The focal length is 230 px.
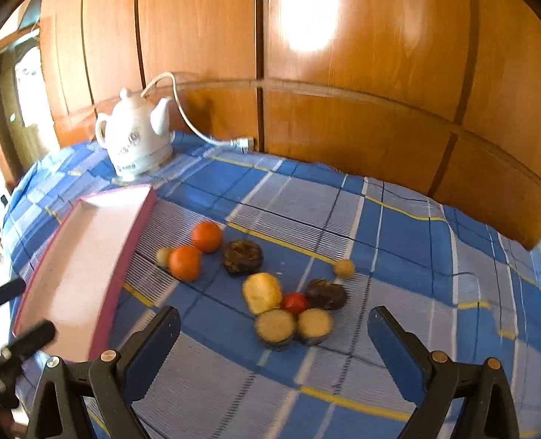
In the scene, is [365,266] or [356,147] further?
[356,147]

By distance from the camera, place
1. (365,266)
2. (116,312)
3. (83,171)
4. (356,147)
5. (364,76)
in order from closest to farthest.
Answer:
(116,312) < (365,266) < (364,76) < (356,147) < (83,171)

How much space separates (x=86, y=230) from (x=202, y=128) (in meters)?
0.374

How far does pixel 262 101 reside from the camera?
0.448 metres

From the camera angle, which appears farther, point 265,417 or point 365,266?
point 365,266

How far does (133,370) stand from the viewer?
0.055 m

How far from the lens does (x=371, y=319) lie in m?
0.095

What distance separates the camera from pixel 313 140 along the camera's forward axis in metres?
0.450

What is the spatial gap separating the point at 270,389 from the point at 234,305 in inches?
3.86

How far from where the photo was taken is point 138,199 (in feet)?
1.189

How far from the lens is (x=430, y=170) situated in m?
0.368

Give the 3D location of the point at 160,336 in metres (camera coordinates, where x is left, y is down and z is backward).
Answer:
(0.047, 0.048, -0.079)

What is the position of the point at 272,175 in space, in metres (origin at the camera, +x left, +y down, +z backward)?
(-0.004, -0.083, -0.424)

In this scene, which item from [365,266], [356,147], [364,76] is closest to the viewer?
[365,266]

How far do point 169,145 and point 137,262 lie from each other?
0.310 meters

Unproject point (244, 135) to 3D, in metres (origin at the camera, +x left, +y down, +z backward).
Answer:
(0.060, -0.198, -0.511)

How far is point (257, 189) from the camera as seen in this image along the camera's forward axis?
0.388 meters

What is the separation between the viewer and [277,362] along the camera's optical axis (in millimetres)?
186

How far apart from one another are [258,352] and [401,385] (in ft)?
0.536

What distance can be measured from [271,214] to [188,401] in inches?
10.56

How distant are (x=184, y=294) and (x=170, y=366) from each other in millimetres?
86

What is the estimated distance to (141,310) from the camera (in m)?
0.217
